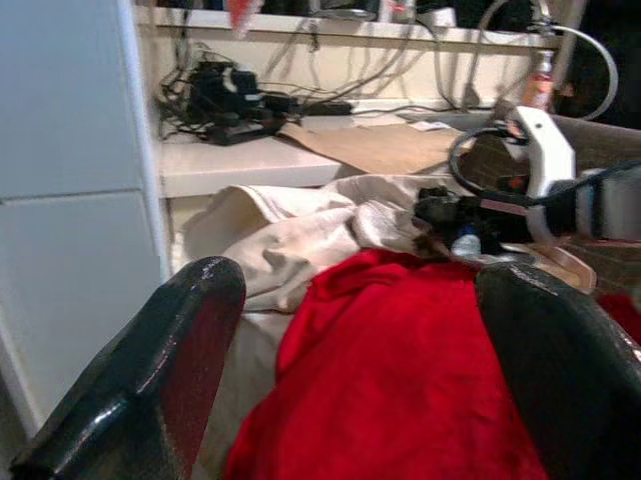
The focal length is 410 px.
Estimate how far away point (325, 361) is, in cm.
23.9
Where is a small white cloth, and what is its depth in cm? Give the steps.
Position in the image: (285, 234)
Opposite edges: (173, 257), (416, 236)
Apparent size = sqrt((416 - 173)^2 + (257 - 236)^2) = 244 px
True size: about 23.4 cm
Distance from the camera = focal length * true size / apparent size = 410 * 23.4 / 244 = 39.3 cm
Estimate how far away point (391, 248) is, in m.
0.383
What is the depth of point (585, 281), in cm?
35.8
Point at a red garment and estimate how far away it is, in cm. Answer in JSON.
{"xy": [391, 390], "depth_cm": 23.2}
